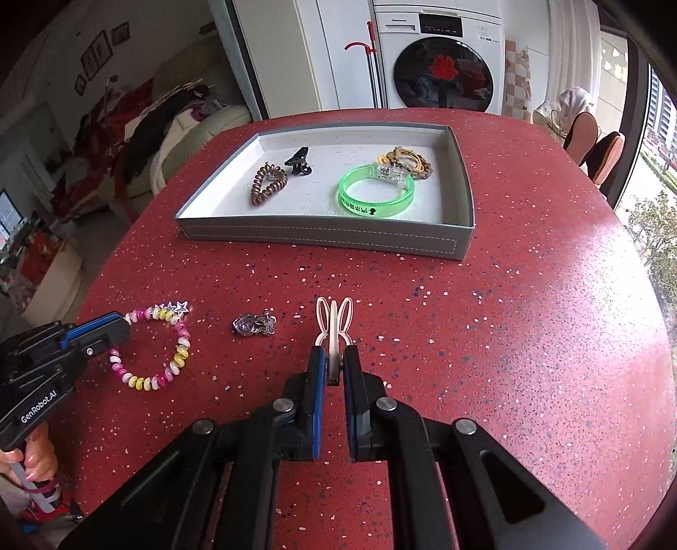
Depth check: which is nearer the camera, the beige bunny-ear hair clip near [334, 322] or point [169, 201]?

beige bunny-ear hair clip near [334, 322]

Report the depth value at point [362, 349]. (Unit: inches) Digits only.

6.5

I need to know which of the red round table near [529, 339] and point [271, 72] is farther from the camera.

point [271, 72]

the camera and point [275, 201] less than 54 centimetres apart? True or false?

True.

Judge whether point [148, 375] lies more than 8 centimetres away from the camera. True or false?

True.

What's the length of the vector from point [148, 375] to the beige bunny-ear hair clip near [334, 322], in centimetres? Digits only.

17.9

